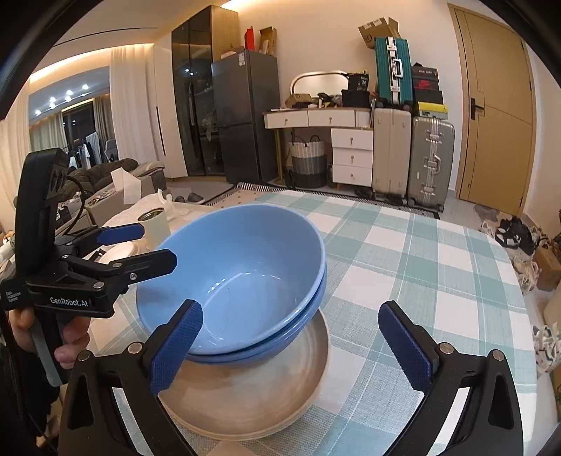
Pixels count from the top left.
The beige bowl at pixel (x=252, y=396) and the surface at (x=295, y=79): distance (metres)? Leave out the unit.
2.34

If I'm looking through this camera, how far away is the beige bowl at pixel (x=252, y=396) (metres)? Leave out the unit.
0.16

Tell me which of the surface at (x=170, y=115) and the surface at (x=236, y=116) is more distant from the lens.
surface at (x=170, y=115)

